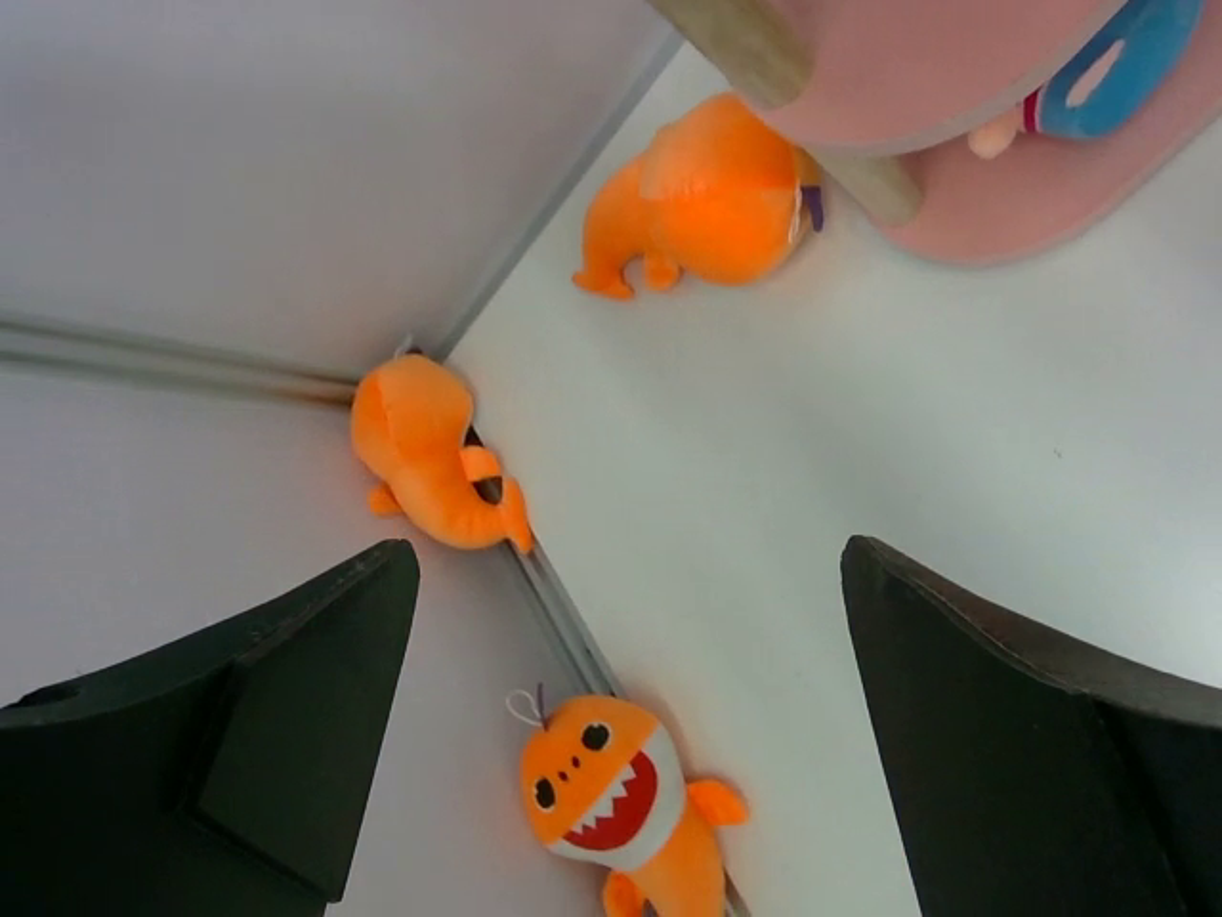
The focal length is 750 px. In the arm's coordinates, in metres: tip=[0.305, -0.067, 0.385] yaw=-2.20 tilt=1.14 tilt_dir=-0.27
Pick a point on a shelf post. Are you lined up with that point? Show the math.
Shelf post: at (764, 48)
Going straight down, the gripper lands at: (1009, 562)
Offset right in the picture ≈ -0.030 m
Offset up in the picture ≈ 0.202 m
Picture right, in the arm's axes = (cos(yaw), sin(yaw)) = (cos(-2.20), sin(-2.20)) = (-0.589, -0.808)
Picture up, in the arm's axes = (-sin(yaw), cos(yaw)) = (0.808, -0.589)
Move = offset right * picture right + offset up * picture up = -0.030 * (-0.589, -0.808) + 0.202 * (0.808, -0.589) = (0.181, -0.095) m
Target = tip + move = (0.305, -0.067) + (0.181, -0.095) = (0.486, -0.162) m
Distance to move = sqrt(0.181^2 + (-0.095)^2) = 0.204 m
Lined up (within 0.02 m)? 0.204 >= 0.02, so no
